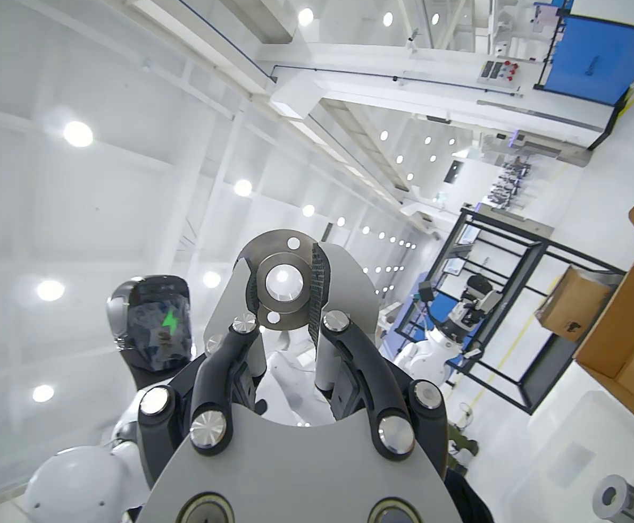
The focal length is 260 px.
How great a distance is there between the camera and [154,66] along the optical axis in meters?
2.73

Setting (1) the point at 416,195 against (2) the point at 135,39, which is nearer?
(2) the point at 135,39

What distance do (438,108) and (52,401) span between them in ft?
21.74

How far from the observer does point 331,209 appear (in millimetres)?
5593

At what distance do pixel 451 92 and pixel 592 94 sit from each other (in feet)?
5.34

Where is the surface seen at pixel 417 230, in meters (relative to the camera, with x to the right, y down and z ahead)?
(2.492, -0.740, 6.274)

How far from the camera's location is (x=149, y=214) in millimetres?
3466

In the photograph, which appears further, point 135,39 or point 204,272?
point 204,272

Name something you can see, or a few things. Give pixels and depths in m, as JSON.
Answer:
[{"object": "round metal flange", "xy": [270, 248], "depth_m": 0.132}]

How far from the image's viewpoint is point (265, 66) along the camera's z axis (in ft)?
11.62

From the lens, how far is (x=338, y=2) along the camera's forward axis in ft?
11.35

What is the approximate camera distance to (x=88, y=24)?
218.0cm

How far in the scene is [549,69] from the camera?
2.62 meters

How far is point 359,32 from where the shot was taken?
3.83 meters

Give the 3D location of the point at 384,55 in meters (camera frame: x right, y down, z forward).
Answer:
(0.879, -2.697, 3.178)

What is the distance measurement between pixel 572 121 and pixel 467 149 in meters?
2.70

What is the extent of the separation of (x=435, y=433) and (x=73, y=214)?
4040mm

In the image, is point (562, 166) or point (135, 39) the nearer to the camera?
point (135, 39)
